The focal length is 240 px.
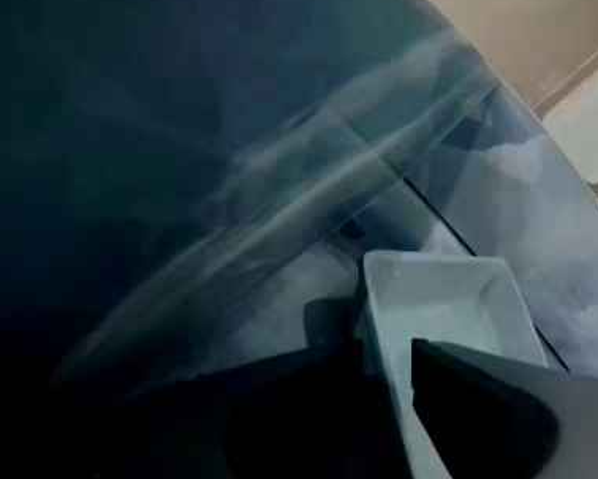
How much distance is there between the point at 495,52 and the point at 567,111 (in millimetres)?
173

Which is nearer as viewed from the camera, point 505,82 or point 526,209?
point 505,82

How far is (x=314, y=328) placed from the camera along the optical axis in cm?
13.5

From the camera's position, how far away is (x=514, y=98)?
11.3 centimetres

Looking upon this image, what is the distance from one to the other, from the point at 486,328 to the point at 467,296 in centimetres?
3.7

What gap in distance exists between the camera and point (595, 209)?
9.3 centimetres

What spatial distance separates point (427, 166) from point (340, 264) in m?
0.136

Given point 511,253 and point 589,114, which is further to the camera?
point 511,253

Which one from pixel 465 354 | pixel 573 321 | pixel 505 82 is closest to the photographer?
pixel 465 354

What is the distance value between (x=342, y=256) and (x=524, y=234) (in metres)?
0.175

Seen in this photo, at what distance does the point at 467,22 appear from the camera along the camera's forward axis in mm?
184

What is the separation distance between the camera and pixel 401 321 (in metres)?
0.138

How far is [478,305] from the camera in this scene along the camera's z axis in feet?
0.552

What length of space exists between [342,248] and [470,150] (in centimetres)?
14.2

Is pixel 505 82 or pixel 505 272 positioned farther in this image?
pixel 505 272

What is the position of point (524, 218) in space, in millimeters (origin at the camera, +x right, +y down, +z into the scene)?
(196, -17, 148)

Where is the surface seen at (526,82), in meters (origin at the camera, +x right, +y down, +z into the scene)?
(0.261, -0.199, 0.167)

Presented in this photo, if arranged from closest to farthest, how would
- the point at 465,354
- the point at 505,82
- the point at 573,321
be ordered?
1. the point at 465,354
2. the point at 505,82
3. the point at 573,321

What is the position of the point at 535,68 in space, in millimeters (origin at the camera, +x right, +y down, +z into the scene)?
(264, -213, 150)

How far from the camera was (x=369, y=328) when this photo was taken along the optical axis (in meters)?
0.095

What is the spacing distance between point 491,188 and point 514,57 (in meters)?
0.199

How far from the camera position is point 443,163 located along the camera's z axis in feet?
0.609

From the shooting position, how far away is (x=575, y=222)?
0.112 metres
